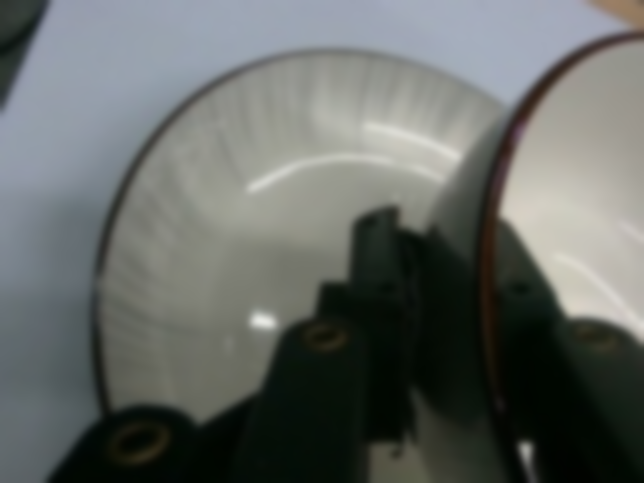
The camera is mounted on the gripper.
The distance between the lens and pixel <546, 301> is 3.0 in.
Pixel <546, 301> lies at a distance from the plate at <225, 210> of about 4.0 in.
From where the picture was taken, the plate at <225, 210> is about 6.1 in away.
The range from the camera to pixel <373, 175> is 7.3 in.
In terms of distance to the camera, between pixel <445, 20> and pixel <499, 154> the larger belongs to pixel <445, 20>.
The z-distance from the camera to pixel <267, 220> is 6.5 in.
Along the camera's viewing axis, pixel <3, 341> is 5.1 in out.
